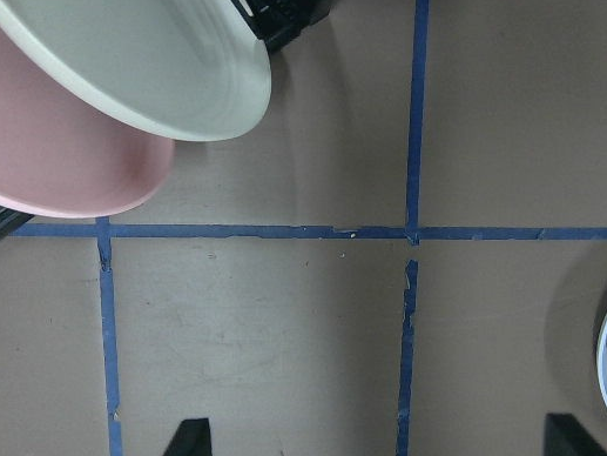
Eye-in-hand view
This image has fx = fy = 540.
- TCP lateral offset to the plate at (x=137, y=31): 0.12m left
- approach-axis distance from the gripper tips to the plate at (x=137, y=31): 0.16m
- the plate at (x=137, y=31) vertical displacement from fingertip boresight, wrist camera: 0.15m up
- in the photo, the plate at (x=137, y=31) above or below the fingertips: above
